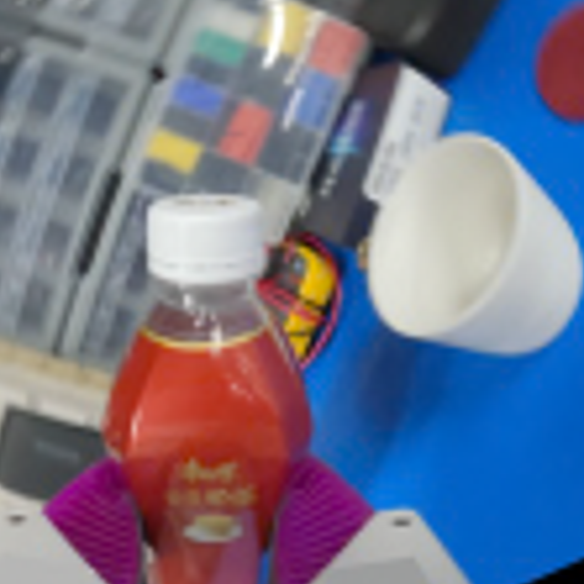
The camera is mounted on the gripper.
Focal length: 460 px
In this image, the depth of the surface at (2, 39) is roughly 281 millimeters.
The camera is separated from the white paper cup near (476, 249) by 234 millimeters.
The distance from the camera to the surface at (413, 134) is 307 millimeters.
